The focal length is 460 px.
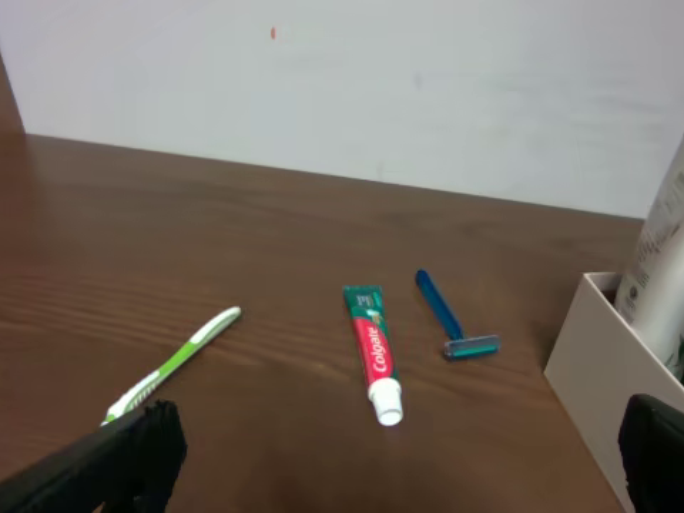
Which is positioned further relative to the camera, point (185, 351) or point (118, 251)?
point (118, 251)

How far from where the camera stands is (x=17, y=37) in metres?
0.62

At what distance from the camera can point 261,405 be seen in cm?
30.6

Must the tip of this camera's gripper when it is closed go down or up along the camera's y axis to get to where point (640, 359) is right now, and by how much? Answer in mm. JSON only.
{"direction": "down", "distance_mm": 22}

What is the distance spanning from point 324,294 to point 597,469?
0.24 metres

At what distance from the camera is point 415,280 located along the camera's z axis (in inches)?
17.00

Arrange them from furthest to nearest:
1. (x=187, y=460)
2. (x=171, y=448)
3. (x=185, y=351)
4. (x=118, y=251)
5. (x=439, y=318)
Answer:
(x=118, y=251)
(x=439, y=318)
(x=185, y=351)
(x=187, y=460)
(x=171, y=448)

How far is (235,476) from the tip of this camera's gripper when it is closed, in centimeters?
20.2

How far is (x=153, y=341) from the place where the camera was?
1.159 feet

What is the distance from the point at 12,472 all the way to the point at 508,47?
21.88 inches

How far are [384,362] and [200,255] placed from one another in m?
0.22

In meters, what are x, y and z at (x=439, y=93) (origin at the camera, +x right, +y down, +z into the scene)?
(0.117, -0.195, 0.545)

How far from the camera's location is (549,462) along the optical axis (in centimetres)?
27.2

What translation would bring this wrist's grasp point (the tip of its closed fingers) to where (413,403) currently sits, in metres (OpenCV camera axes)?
(0.040, 0.066, 0.214)

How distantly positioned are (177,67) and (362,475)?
0.53 meters

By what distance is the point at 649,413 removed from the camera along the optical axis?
80 millimetres

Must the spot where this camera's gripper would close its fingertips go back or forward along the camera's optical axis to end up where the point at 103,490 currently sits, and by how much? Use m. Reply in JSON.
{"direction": "back", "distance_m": 0.020}

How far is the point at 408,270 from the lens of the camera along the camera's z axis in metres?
0.45

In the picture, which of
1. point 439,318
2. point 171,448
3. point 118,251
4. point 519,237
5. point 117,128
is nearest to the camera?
point 171,448

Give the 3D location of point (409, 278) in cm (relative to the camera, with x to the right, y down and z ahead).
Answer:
(6.5, 2.1, 43.5)

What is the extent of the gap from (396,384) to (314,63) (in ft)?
1.35

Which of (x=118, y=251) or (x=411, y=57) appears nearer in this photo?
(x=118, y=251)

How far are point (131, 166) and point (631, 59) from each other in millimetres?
615

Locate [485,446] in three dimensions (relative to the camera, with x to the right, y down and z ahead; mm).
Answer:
(90, 120, 281)

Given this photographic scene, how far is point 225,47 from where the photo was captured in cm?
57.0

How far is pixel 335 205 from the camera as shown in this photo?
1.825ft

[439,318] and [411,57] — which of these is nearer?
[439,318]
